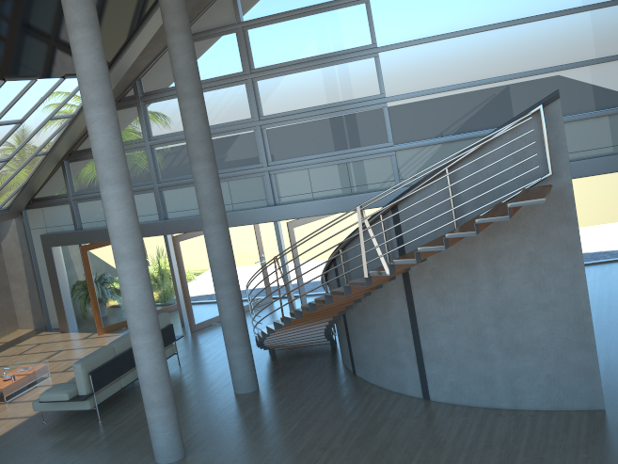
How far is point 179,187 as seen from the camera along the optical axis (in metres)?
16.7

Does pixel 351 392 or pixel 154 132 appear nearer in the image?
pixel 351 392

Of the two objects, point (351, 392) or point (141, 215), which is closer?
point (351, 392)

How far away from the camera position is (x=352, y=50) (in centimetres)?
1494

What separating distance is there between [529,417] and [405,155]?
639 cm

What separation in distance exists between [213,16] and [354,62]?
289cm

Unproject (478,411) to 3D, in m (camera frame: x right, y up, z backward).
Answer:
(2.03, -2.16, -10.20)

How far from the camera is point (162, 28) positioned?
15157 millimetres

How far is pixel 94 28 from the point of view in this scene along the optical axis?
9.55 m

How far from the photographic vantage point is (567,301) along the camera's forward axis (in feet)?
31.3

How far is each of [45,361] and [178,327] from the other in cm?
314

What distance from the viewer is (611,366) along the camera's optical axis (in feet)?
35.8

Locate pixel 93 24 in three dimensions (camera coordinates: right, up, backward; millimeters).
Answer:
(-2506, 2418, -9540)

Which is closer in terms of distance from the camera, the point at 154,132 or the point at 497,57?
the point at 497,57

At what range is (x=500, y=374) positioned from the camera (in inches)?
396

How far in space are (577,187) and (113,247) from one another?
802 inches

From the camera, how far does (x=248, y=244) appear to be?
58.3 ft

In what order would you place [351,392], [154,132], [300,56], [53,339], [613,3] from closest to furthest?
[351,392]
[613,3]
[300,56]
[154,132]
[53,339]

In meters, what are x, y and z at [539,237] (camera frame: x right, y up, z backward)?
(2.59, -0.06, -9.51)

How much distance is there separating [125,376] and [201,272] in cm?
412

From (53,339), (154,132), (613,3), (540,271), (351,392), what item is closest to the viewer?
(540,271)

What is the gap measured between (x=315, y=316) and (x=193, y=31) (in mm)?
7115

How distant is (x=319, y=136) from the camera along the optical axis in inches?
608
